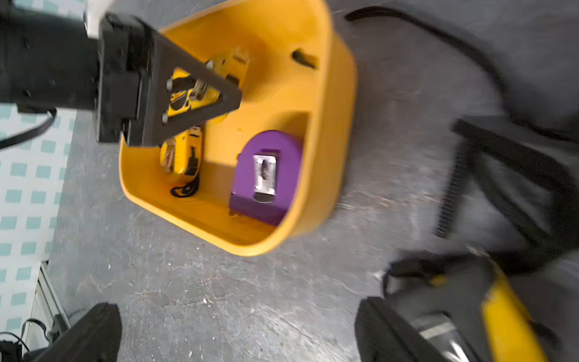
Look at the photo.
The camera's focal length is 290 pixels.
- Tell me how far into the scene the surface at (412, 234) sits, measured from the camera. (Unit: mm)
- Somewhere near 192 mm.
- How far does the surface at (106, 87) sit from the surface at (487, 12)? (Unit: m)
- Looks like 0.224 m.
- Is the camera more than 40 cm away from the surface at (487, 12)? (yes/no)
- no
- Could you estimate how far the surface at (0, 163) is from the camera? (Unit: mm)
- It's 561 mm away.
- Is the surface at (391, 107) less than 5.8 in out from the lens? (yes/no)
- no
